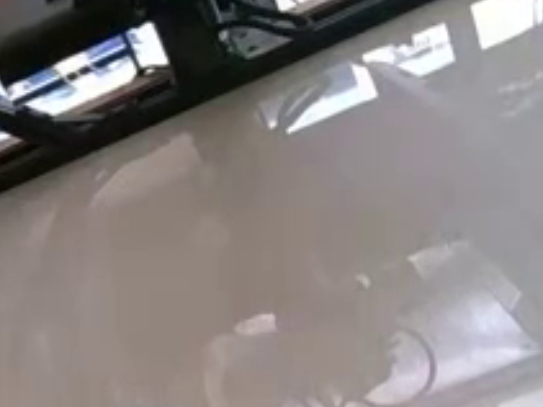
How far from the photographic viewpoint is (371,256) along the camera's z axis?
44.9 cm

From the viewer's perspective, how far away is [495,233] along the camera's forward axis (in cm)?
43.1

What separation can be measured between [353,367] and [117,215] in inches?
11.13

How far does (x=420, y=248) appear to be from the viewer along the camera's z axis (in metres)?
0.439

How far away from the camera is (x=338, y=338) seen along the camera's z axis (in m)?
0.397

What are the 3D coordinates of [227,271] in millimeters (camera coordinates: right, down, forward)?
(-26, 39, 482)

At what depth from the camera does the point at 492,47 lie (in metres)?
0.626

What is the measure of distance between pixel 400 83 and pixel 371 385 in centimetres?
31.7

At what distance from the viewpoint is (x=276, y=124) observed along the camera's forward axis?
0.651 metres

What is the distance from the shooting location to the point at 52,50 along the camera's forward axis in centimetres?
112.7

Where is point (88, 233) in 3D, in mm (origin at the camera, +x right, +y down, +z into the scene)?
(-133, 20, 599)

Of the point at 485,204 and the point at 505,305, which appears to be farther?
the point at 485,204

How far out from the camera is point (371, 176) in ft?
1.723

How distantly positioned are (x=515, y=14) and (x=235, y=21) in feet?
0.743

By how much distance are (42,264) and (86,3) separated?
0.618 metres

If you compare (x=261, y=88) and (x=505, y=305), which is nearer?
(x=505, y=305)

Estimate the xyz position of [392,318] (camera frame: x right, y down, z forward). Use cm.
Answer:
(5.3, 5.3, 39.7)

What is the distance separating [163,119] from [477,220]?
382mm

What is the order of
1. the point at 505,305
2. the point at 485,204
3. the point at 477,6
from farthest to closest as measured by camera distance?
1. the point at 477,6
2. the point at 485,204
3. the point at 505,305

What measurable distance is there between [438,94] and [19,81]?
72.5 cm

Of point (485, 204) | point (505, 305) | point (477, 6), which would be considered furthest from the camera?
point (477, 6)

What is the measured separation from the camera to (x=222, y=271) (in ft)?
1.590
